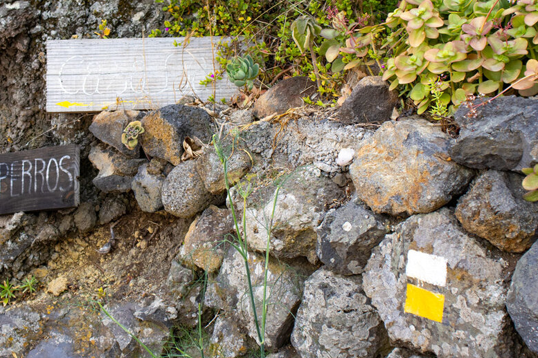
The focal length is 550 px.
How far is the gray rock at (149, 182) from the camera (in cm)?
261.5
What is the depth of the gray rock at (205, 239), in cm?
235.9
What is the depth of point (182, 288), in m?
2.412
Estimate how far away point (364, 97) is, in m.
2.100
